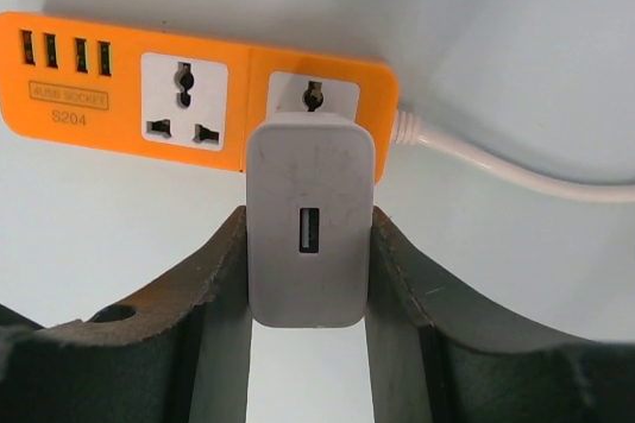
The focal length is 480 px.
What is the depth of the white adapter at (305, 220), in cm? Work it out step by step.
Real span ≈ 3.1 cm
Edge pixels: (247, 220), (371, 220)
Span in pixels = 371 - 247 = 124 px
Depth = focal length × real span / span in pixels = 480 × 3.1 / 124 = 12.0 cm
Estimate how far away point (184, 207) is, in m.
0.236
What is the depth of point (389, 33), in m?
0.210
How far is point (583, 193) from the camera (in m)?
0.213
